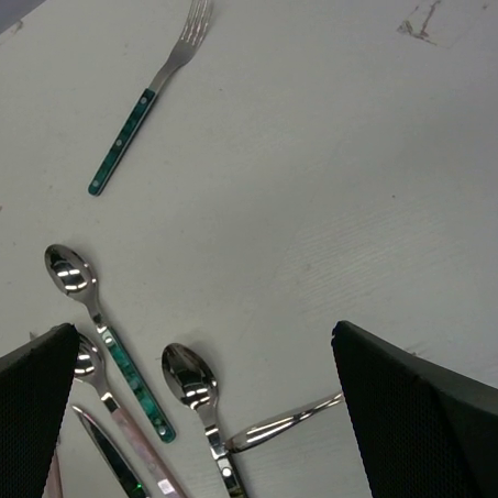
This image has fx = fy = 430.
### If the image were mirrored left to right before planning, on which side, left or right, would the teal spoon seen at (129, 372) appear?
right

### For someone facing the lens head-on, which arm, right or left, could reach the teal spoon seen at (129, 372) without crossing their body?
right

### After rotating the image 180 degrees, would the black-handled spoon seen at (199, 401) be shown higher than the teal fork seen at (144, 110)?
yes

